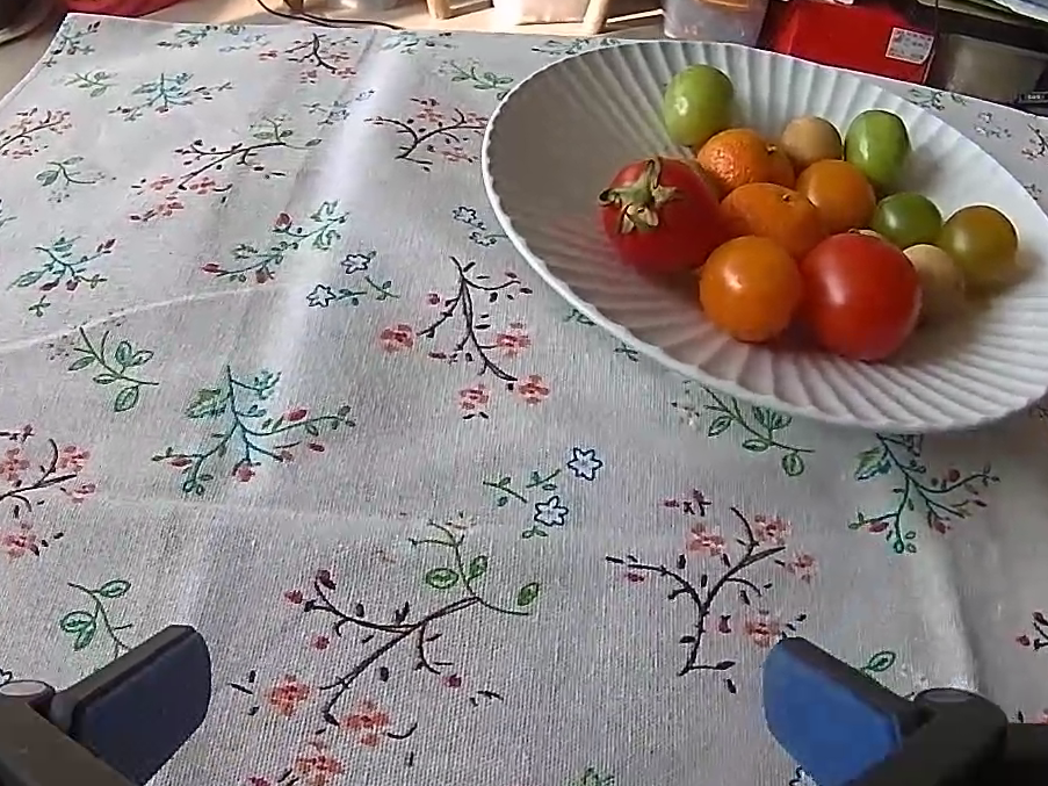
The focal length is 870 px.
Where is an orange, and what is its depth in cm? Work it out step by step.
Pixel: (747, 276)
Edge pixels: (709, 258), (794, 318)
Span in the image = sqrt((794 - 709)^2 + (318 - 258)^2) = 104 px
Physical span: about 2.9 cm
Distance from the camera = focal length * physical span / span in the image = 870 * 2.9 / 104 = 24.3 cm
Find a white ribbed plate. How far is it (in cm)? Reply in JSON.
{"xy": [586, 114], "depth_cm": 29.5}
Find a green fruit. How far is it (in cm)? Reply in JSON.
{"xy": [696, 103], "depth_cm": 28.9}
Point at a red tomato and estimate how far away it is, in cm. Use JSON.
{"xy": [864, 293], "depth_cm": 22.3}
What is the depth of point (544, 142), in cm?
27.8
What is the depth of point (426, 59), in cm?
37.6
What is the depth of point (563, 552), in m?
0.218
